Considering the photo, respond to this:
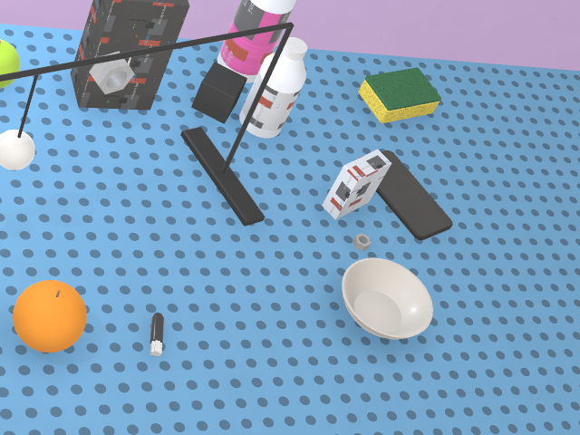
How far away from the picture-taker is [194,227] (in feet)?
5.221

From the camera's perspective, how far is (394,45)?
243.2 cm

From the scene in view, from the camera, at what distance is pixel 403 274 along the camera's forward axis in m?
1.623

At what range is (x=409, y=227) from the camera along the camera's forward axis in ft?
5.630

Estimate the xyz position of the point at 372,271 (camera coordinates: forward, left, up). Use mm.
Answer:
(1619, -103, -67)

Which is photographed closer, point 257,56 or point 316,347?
point 316,347

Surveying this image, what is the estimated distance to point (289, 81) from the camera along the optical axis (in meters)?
1.669

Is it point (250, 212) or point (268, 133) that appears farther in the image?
point (268, 133)

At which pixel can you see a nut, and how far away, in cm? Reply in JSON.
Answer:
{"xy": [361, 245], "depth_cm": 165.9}

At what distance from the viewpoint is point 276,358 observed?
1504 mm

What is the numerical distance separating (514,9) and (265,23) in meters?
0.860

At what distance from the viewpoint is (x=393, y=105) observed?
1.827m

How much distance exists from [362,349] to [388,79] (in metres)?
0.471

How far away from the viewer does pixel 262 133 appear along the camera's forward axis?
1734mm

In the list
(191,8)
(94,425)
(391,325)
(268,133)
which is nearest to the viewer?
(94,425)

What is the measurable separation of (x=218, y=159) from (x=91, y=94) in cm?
18.0

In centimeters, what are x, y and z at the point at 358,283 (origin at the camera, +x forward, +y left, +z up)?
(161.0, -8.5, -8.1)

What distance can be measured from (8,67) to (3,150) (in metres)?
0.273
